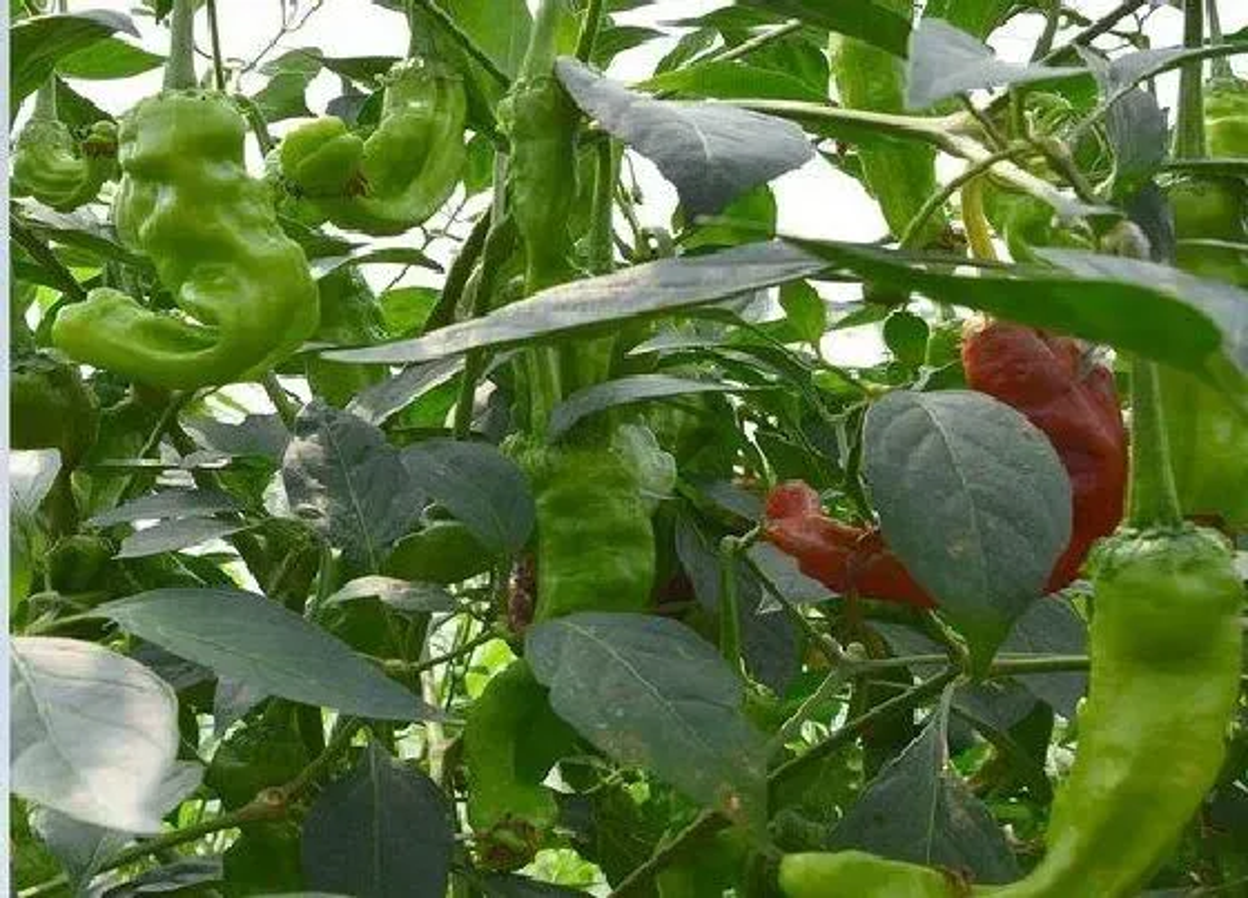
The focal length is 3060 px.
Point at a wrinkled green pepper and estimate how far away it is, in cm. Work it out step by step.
Position in the image: (195, 257)
Edge pixels: (190, 90), (195, 388)
Size in pixels = sqrt((195 - 190)^2 + (388 - 90)^2) = 298 px
True size: about 11.2 cm
Depth = focal length * true size / size in pixels = 3060 * 11.2 / 298 = 115.0 cm
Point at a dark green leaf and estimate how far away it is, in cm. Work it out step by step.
Position in the image: (605, 301)
Edge pixels: (324, 355), (819, 261)
Size in pixels = sqrt((819 - 324)^2 + (355 - 261)^2) = 504 px
True size: about 13.4 cm
Depth = focal length * true size / size in pixels = 3060 * 13.4 / 504 = 81.4 cm
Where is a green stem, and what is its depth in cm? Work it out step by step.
Position in the image: (1151, 455)
Edge pixels: (1142, 359), (1155, 524)
Size in pixels = sqrt((1155 - 1142)^2 + (524 - 359)^2) = 166 px
True size: about 4.9 cm
Depth = focal length * true size / size in pixels = 3060 * 4.9 / 166 = 90.3 cm
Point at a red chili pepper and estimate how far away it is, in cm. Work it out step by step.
Position in the image: (1061, 417)
Edge pixels: (1010, 324), (1113, 529)
Size in pixels = sqrt((1113 - 1010)^2 + (529 - 324)^2) = 229 px
True size: about 8.0 cm
Depth = focal length * true size / size in pixels = 3060 * 8.0 / 229 = 106.9 cm
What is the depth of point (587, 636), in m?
0.978
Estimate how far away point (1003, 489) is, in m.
0.928
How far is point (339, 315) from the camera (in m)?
1.363
